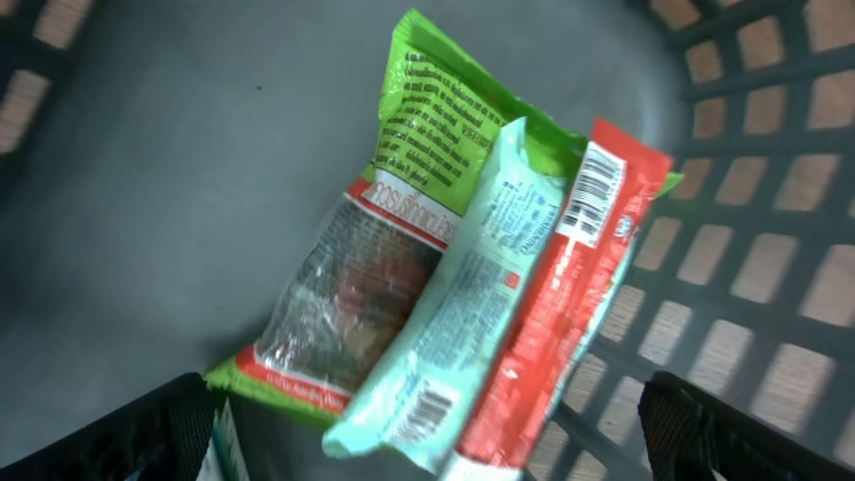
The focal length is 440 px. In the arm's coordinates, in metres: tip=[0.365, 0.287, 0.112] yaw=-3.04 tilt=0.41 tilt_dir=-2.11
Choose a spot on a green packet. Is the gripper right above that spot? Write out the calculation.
Green packet: at (352, 293)
Where the gripper would land: (380, 309)
Offset right in the picture: about -0.010 m
Offset up in the picture: about 0.007 m
Picture right, in the arm's axes = (cos(yaw), sin(yaw)) = (cos(-3.04), sin(-3.04)) = (-0.995, -0.101)
Picture up, in the arm's axes = (-sin(yaw), cos(yaw)) = (0.101, -0.995)
Move = offset right * picture right + offset up * picture up = -0.010 * (-0.995, -0.101) + 0.007 * (0.101, -0.995) = (0.011, -0.006) m
Target = tip + move = (0.365, 0.287) + (0.011, -0.006) = (0.376, 0.281) m
Length of the move = sqrt(0.011^2 + (-0.006)^2) = 0.013 m
Lined up (within 0.02 m)? 0.013 < 0.02, so yes
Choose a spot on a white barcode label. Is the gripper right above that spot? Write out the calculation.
White barcode label: at (597, 185)
Where the gripper would land: (380, 309)
Offset right in the picture: about 0.070 m
Offset up in the picture: about 0.046 m
Picture right, in the arm's axes = (cos(yaw), sin(yaw)) = (cos(-3.04), sin(-3.04)) = (-0.995, -0.101)
Picture up, in the arm's axes = (-sin(yaw), cos(yaw)) = (0.101, -0.995)
Move = offset right * picture right + offset up * picture up = 0.070 * (-0.995, -0.101) + 0.046 * (0.101, -0.995) = (-0.065, -0.053) m
Target = tip + move = (0.365, 0.287) + (-0.065, -0.053) = (0.300, 0.234) m
Length of the move = sqrt((-0.065)^2 + (-0.053)^2) = 0.084 m
Lined up (within 0.02 m)? 0.084 >= 0.02, so no
